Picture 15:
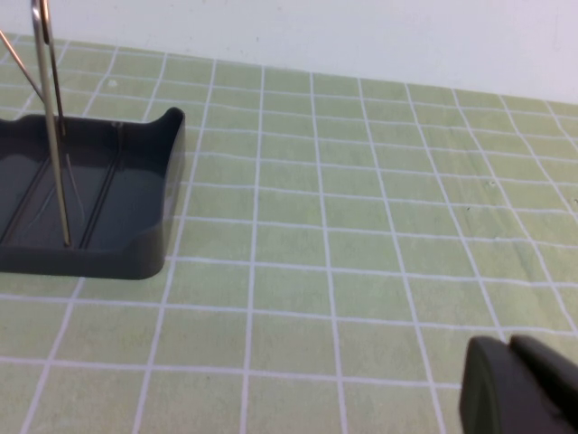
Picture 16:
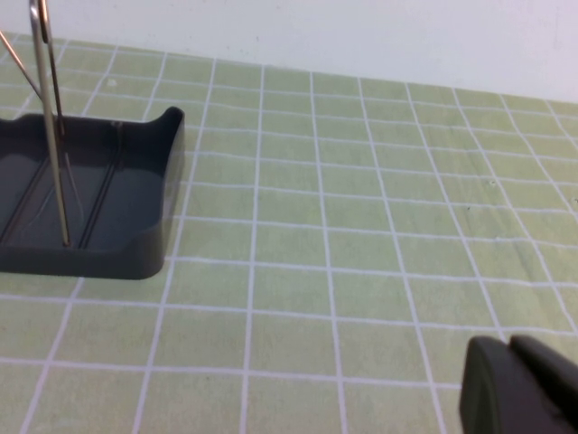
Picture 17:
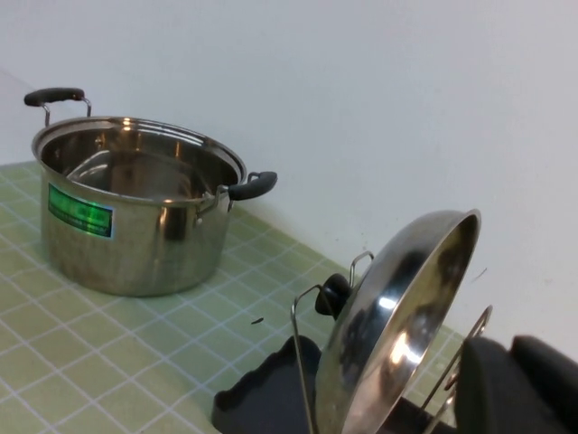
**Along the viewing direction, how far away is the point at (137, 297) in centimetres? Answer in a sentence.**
The range from the camera to the point at (137, 297) is 59.1 cm.

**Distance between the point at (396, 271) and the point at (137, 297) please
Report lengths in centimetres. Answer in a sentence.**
The Euclidean distance from the point at (396, 271) to the point at (137, 297) measures 35.4 cm.

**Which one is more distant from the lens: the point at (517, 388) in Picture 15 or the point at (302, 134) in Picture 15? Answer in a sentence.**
Between the point at (517, 388) in Picture 15 and the point at (302, 134) in Picture 15, the one lying at greater depth is the point at (302, 134) in Picture 15.

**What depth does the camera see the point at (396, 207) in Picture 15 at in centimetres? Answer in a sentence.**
The camera sees the point at (396, 207) in Picture 15 at a depth of 41.6 cm.

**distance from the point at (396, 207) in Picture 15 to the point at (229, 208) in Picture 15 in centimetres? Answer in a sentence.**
The Euclidean distance from the point at (396, 207) in Picture 15 to the point at (229, 208) in Picture 15 measures 12.6 cm.

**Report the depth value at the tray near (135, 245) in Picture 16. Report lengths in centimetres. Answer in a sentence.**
The estimated depth of the tray near (135, 245) in Picture 16 from the camera is 30.8 cm.

